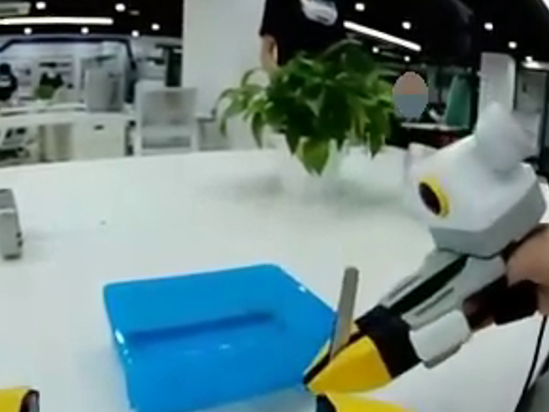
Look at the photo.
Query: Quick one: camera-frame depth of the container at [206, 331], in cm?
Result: 34.6 centimetres
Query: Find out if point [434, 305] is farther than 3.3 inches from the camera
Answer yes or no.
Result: yes
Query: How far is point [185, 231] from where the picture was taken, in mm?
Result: 597 millimetres
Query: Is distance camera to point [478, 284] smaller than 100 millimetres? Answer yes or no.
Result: no
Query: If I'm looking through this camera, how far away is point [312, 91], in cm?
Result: 72.9 centimetres
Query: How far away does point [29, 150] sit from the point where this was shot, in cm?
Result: 383.7 centimetres
